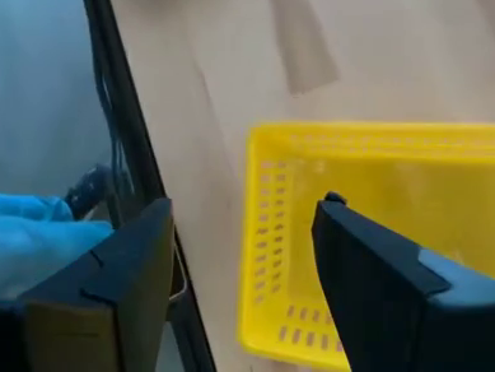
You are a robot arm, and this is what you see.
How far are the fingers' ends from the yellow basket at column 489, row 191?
I'd put it at 7.0 in.
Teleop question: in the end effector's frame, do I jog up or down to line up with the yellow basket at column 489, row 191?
Go down.
